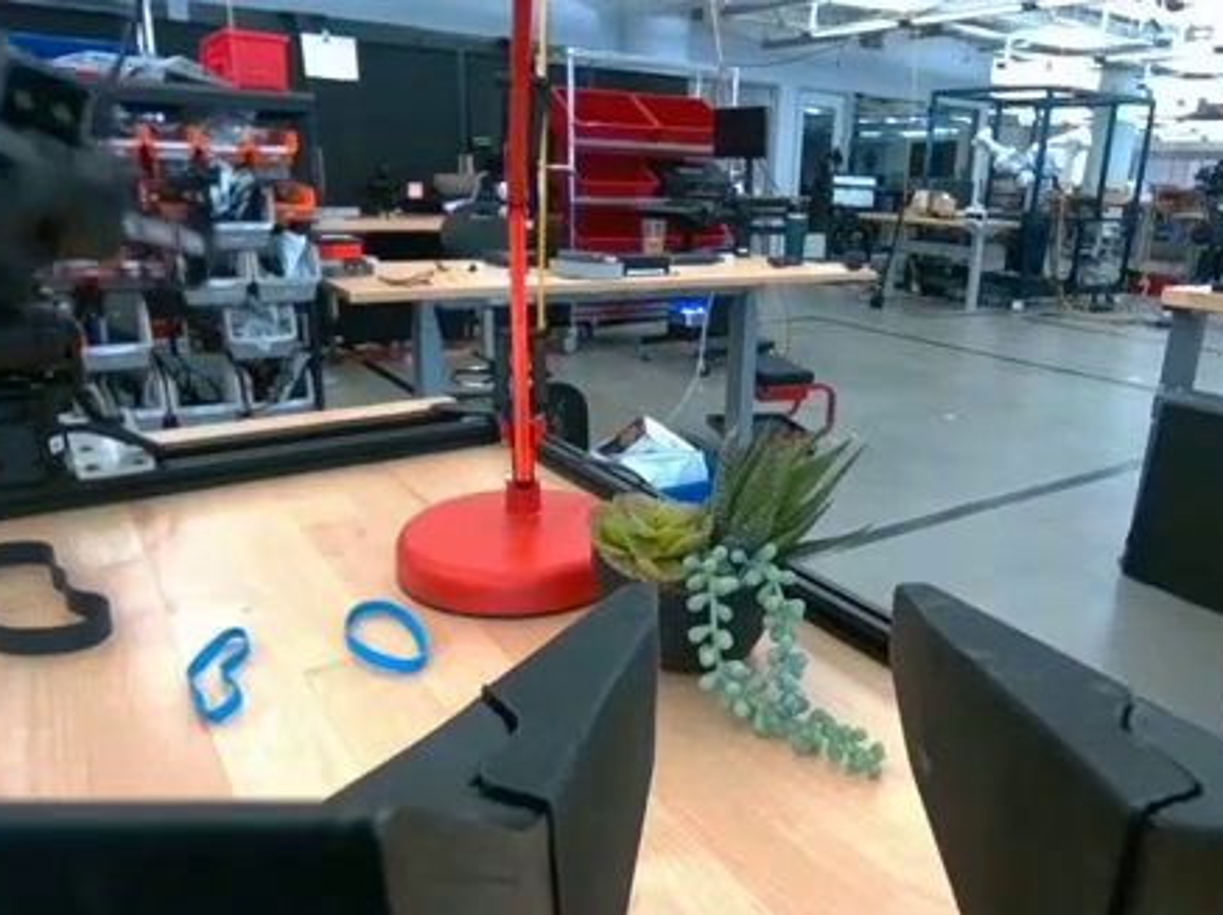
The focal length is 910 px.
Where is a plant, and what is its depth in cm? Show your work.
Pixel: (653, 530)
Edge pixels: (591, 528), (701, 549)
Apparent size = √((701 − 591)² + (549 − 528)²) = 112 px
Actual size ≈ 5.7 cm
Depth = focal length × actual size / apparent size = 910 × 5.7 / 112 = 46.3 cm
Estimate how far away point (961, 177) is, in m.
5.362
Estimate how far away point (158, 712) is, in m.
0.411
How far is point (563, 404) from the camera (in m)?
0.867
